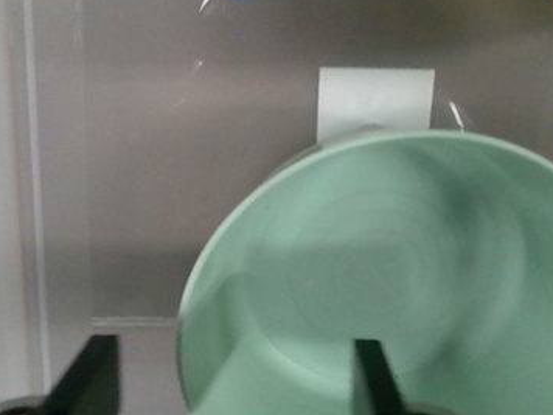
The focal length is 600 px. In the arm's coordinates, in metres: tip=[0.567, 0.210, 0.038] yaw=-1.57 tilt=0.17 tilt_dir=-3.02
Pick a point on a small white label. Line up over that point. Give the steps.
Small white label: at (356, 98)
Going straight down, the gripper lands at: (239, 326)
Offset right in the image ~ 0.038 m
Offset up in the image ~ 0.073 m
Image right, in the arm's axes = (cos(yaw), sin(yaw)) = (cos(-1.57), sin(-1.57)) = (0.001, -1.000)
Image up, in the arm's axes = (-sin(yaw), cos(yaw)) = (1.000, 0.001)
Move = offset right * image right + offset up * image up = 0.038 * (0.001, -1.000) + 0.073 * (1.000, 0.001) = (0.073, -0.038) m
Target = tip + move = (0.567, 0.210) + (0.073, -0.038) = (0.640, 0.172) m
Length of the move = sqrt(0.073**2 + (-0.038)**2) = 0.082 m
Lined up to begin with (within 0.02 m)? 0.082 >= 0.02, so no
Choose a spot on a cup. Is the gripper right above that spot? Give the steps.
Cup: at (446, 246)
Going straight down, the gripper lands at: (239, 326)
Offset right in the image ~ 0.069 m
Offset up in the image ~ 0.022 m
Image right, in the arm's axes = (cos(yaw), sin(yaw)) = (cos(-1.57), sin(-1.57)) = (0.001, -1.000)
Image up, in the arm's axes = (-sin(yaw), cos(yaw)) = (1.000, 0.001)
Move = offset right * image right + offset up * image up = 0.069 * (0.001, -1.000) + 0.022 * (1.000, 0.001) = (0.022, -0.069) m
Target = tip + move = (0.567, 0.210) + (0.022, -0.069) = (0.589, 0.141) m
Length of the move = sqrt(0.022**2 + (-0.069)**2) = 0.072 m
Lined up (within 0.02 m)? 0.072 >= 0.02, so no
